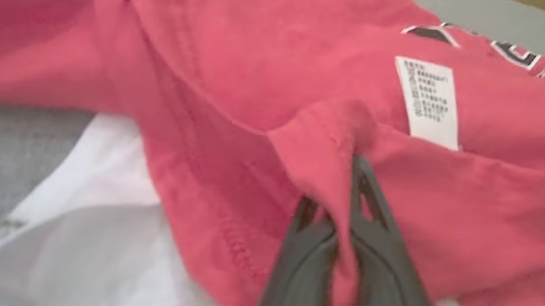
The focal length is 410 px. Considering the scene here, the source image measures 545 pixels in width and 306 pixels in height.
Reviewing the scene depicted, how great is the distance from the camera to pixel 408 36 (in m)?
0.170

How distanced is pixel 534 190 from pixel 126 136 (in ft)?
0.437

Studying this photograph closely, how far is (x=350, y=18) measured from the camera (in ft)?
0.583

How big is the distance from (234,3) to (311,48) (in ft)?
0.099

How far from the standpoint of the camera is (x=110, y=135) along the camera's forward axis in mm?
132

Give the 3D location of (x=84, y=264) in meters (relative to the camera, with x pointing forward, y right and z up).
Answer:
(0.111, -0.046, -0.027)

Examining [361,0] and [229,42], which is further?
[361,0]

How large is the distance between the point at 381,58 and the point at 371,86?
0.017 meters

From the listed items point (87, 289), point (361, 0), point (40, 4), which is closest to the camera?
point (87, 289)

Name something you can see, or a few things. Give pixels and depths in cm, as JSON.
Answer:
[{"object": "garment", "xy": [273, 89], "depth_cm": 12.7}]

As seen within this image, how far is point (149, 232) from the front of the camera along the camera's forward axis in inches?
4.72

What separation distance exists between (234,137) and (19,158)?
0.195ft

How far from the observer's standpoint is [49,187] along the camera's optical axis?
116 millimetres

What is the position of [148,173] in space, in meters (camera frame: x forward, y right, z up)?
(0.125, -0.035, -0.006)

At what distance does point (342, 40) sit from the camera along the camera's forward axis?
157 millimetres

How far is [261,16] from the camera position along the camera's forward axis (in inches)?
5.77

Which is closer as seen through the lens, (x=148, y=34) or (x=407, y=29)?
(x=148, y=34)

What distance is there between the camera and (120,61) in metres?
0.122
